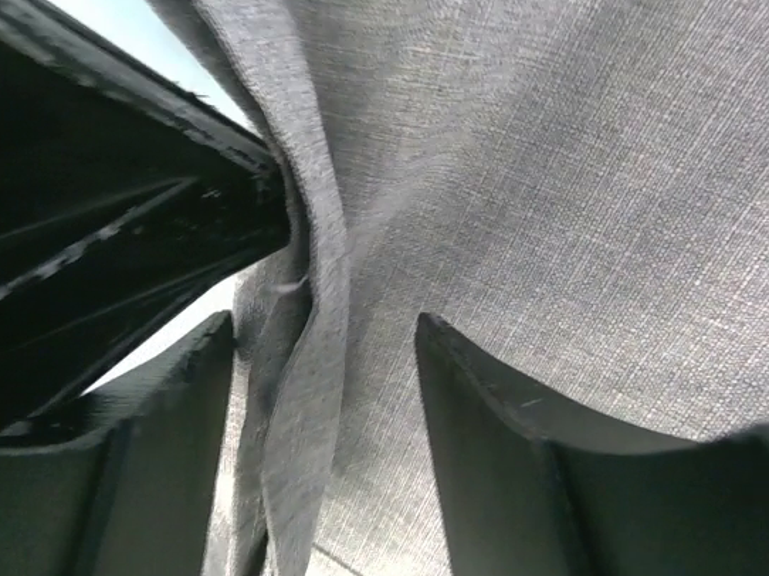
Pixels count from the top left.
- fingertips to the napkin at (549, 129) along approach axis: 3.4 cm
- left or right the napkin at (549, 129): right
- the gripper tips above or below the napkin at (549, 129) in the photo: below
